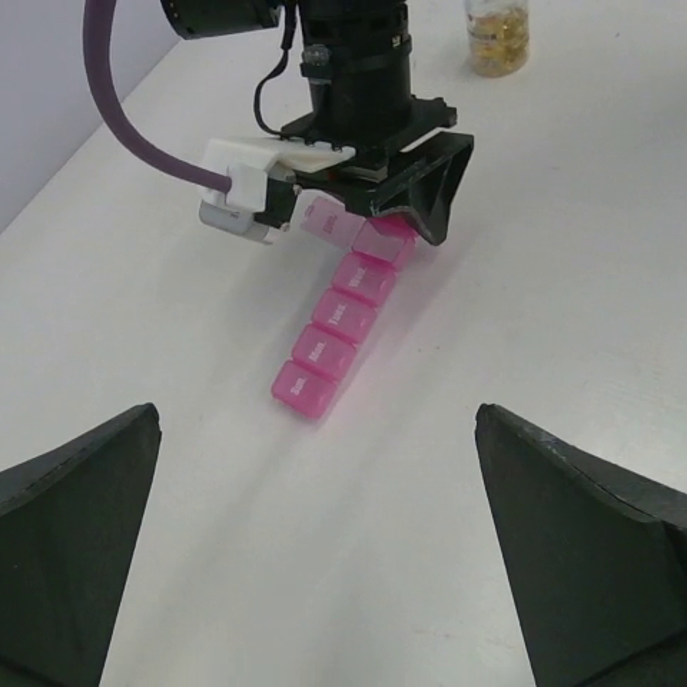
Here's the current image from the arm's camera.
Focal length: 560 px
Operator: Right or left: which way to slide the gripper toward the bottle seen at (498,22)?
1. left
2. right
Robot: 2
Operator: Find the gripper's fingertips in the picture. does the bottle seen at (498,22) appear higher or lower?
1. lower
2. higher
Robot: 2
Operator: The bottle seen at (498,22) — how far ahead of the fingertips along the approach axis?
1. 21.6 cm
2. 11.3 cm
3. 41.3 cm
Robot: 3
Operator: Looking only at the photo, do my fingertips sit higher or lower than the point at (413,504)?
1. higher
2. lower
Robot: 1
